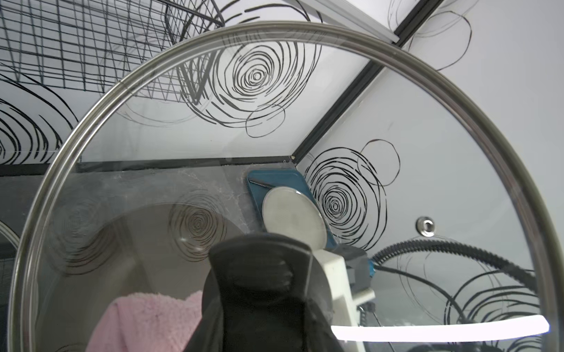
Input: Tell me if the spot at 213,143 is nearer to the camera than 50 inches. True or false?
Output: true
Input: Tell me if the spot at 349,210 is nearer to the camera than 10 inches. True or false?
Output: false
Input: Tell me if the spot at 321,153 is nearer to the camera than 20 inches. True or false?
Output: false
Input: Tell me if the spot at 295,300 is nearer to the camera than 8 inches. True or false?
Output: true
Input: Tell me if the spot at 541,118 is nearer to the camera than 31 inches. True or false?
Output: true
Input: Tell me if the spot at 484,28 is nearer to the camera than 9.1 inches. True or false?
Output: false
